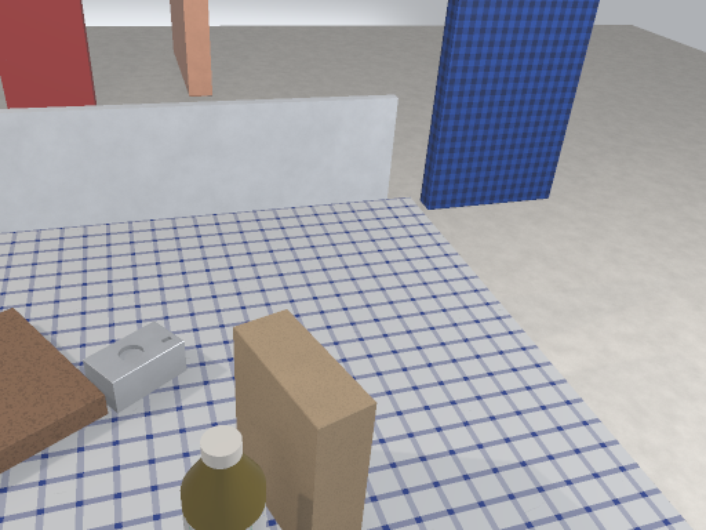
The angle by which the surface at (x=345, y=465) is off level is 90°.
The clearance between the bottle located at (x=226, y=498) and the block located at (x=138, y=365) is 7.8 in.
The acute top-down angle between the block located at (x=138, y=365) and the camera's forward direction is 36°.
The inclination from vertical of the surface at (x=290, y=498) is 0°.
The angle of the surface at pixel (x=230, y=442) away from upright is 89°.
